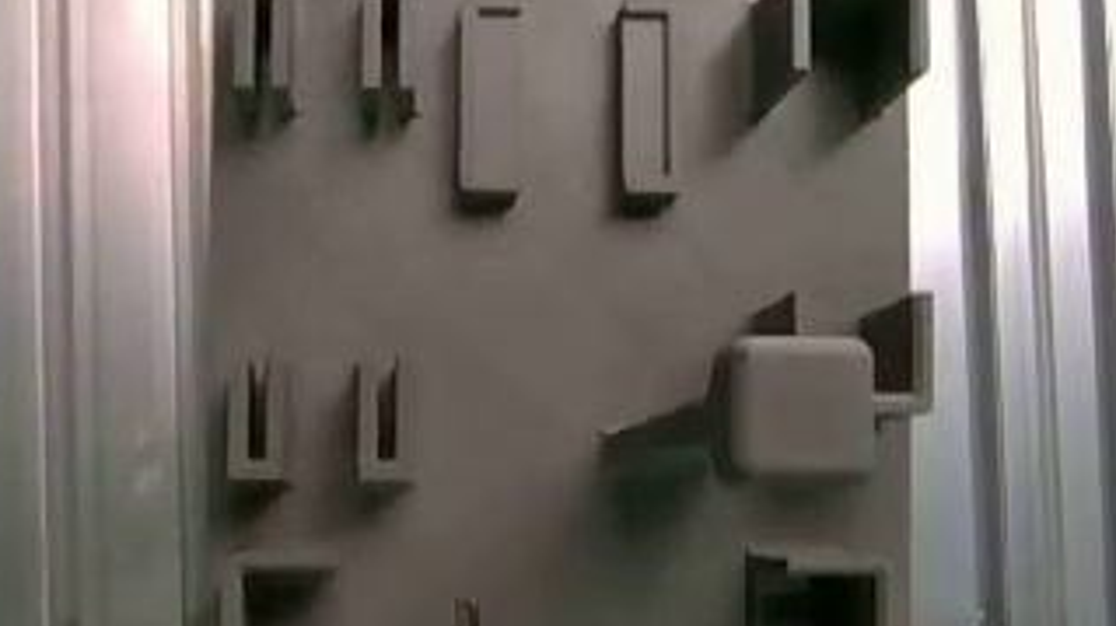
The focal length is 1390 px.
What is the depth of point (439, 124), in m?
0.409
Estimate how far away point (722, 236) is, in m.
0.409
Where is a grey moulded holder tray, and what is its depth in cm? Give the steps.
Location: (571, 330)
Edges: (211, 323), (932, 323)
Size in the image = 932 - 211 = 721 px
True size: about 20.2 cm
Distance = focal length * true size / size in the image = 1390 * 20.2 / 721 = 38.9 cm
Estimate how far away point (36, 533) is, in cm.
41.1
